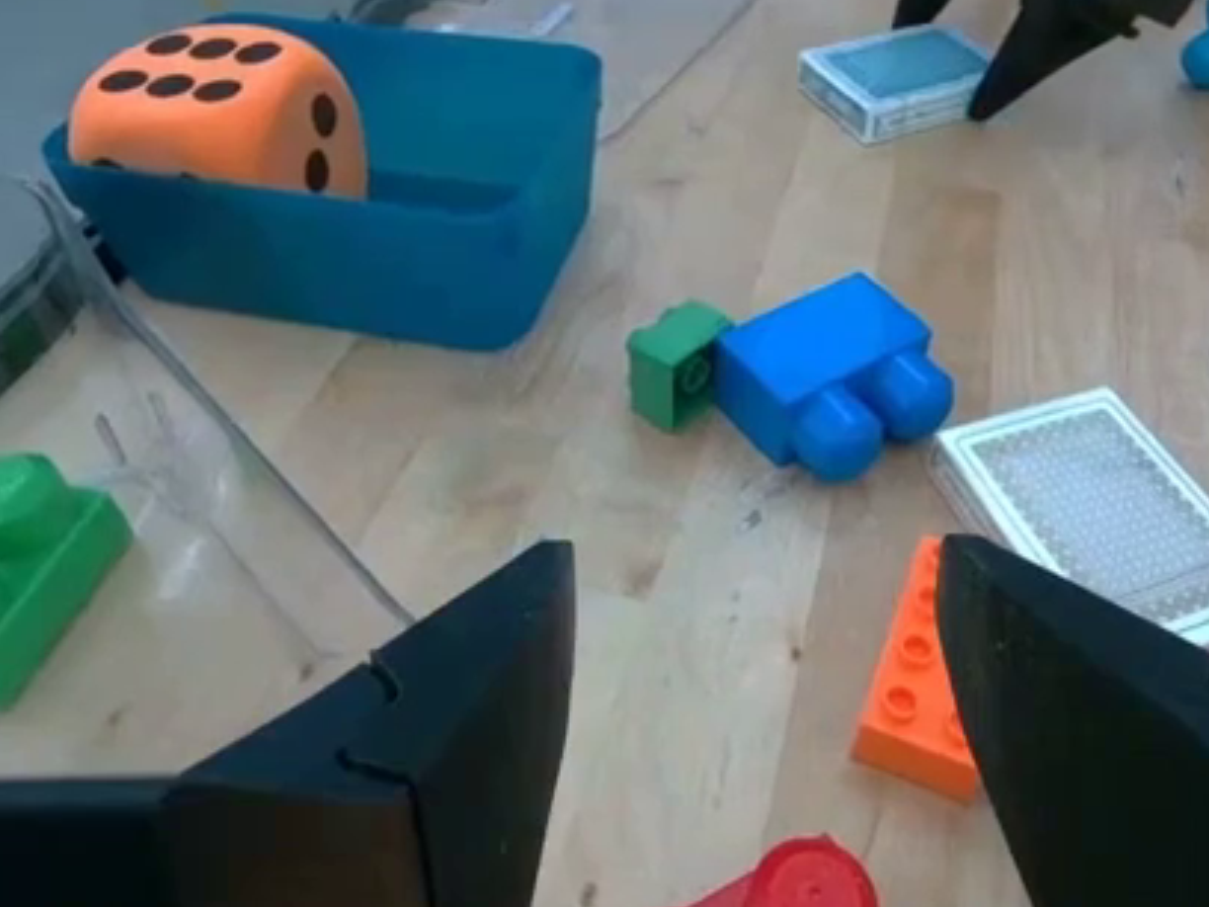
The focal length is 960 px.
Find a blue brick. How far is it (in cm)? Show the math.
Position in the image: (828, 380)
Opposite edges: (741, 429), (929, 335)
Apparent span = sqrt((929 - 741)**2 + (429 - 335)**2) = 210 px
Real span ~ 7.0 cm
Depth = focal length * real span / apparent span = 960 * 7.0 / 210 = 32.0 cm
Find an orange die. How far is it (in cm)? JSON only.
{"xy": [217, 105], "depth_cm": 33.2}
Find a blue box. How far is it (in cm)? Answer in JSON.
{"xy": [422, 262], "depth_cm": 32.8}
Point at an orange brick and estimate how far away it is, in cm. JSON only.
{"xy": [908, 742], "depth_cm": 23.3}
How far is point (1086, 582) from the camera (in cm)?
26.5
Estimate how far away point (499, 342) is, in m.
0.359
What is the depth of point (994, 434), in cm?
30.6
